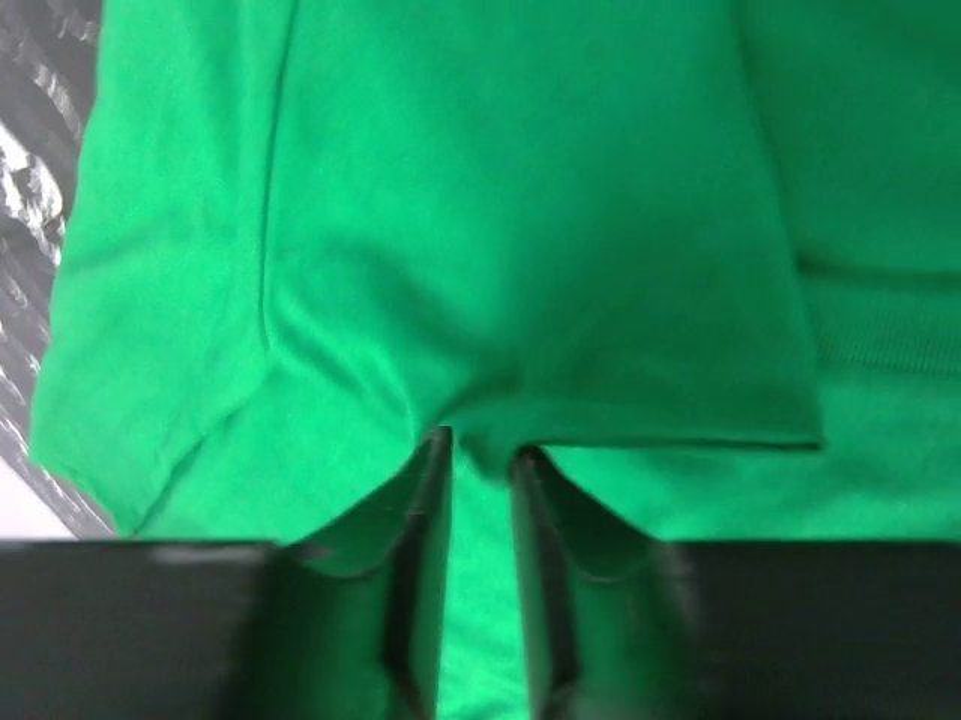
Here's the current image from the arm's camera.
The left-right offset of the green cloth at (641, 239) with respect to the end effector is 4 cm right.
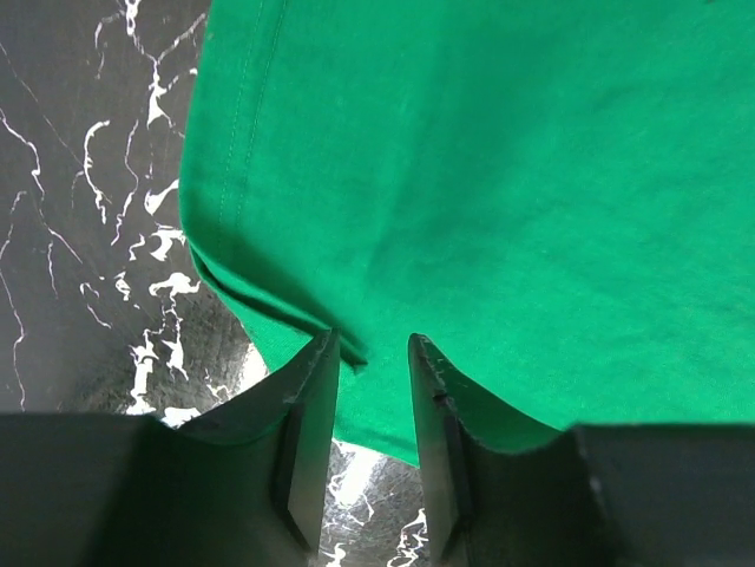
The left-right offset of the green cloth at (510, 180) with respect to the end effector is 4 cm right.
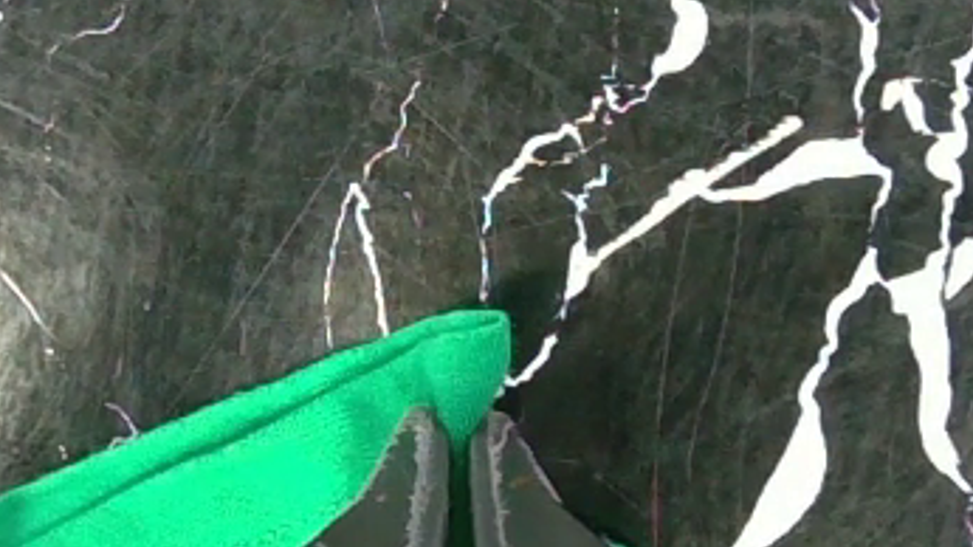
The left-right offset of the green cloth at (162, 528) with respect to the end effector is 4 cm left.
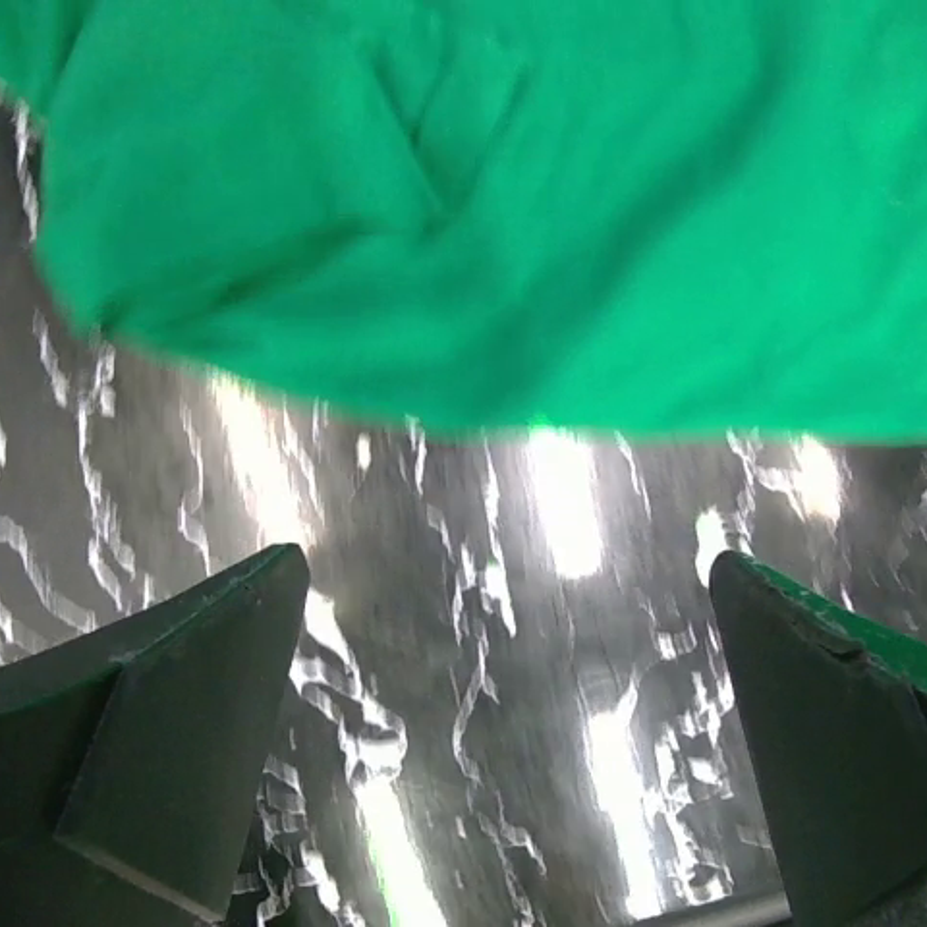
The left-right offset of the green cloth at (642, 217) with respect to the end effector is 4 cm right.
